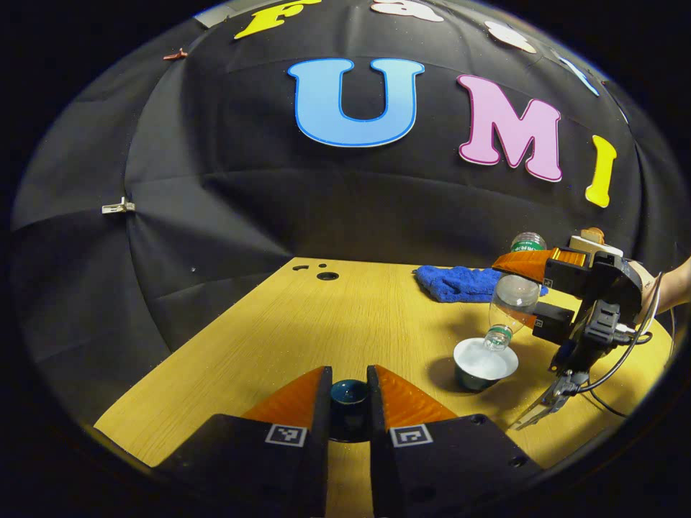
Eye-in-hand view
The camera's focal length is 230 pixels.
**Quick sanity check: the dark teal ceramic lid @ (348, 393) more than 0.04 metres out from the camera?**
Yes.

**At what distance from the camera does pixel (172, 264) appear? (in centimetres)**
Approx. 52.3 centimetres.

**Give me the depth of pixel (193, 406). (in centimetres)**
Approx. 14.8 centimetres.

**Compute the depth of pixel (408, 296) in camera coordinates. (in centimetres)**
Approx. 47.6 centimetres.

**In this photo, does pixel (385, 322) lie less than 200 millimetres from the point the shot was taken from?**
No.

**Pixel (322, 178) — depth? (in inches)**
Approx. 21.1 inches.

